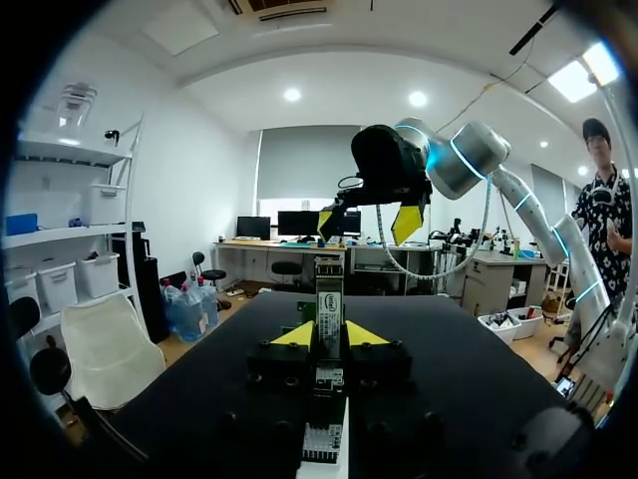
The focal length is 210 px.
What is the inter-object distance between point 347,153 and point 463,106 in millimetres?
1860

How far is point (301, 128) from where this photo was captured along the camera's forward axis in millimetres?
3023

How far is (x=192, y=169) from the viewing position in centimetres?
204.6

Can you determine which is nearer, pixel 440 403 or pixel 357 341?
pixel 357 341

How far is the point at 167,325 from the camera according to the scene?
1.383m

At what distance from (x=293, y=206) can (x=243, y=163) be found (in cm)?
119.7

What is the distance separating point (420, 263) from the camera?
9.014 ft

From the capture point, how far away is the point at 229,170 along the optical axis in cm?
281.9

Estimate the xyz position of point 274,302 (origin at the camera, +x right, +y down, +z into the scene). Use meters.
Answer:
(-0.171, 0.186, 0.631)

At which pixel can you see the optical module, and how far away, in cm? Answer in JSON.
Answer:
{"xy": [327, 298], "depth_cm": 11.8}

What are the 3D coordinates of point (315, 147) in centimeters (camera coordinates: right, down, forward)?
(-20.5, -150.4, 301.8)

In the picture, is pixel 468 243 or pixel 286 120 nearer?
pixel 468 243

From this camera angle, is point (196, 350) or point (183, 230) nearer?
point (196, 350)

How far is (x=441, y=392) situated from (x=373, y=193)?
33.4cm

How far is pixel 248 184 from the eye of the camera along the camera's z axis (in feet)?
10.616

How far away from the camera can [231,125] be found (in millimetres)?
2641

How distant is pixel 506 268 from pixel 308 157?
9.924 feet

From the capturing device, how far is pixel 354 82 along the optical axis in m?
1.800
